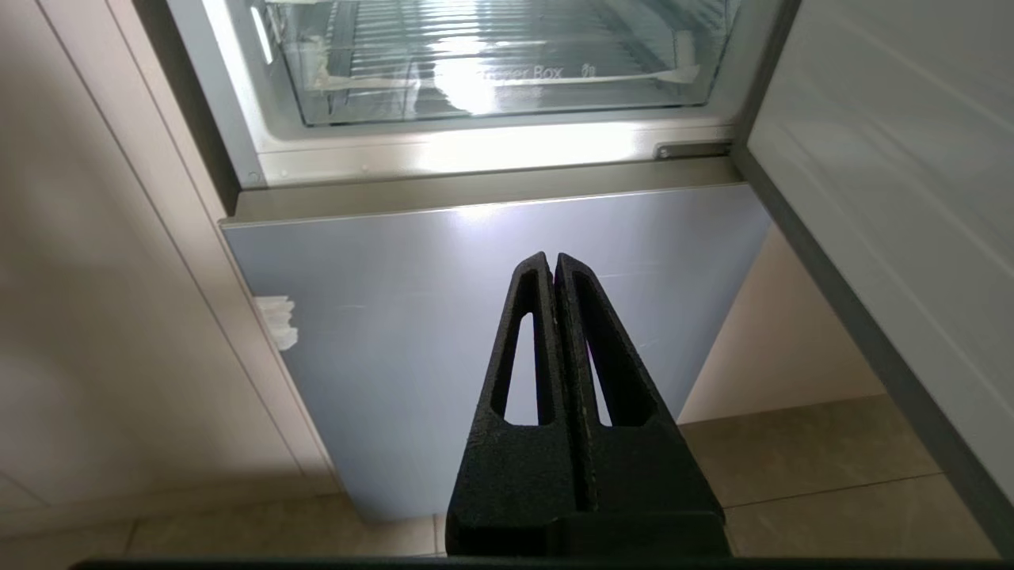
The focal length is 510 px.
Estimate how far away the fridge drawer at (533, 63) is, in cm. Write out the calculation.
Actual size ≈ 44.1 cm
Edges: (286, 63), (719, 63)
Size in pixels = 719 − 286 = 433 px
Distance from the camera = focal length × actual size ÷ size in pixels = 510 × 44.1 ÷ 433 = 51.9 cm
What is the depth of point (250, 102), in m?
0.491
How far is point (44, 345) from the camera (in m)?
0.681
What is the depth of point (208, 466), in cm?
95.0
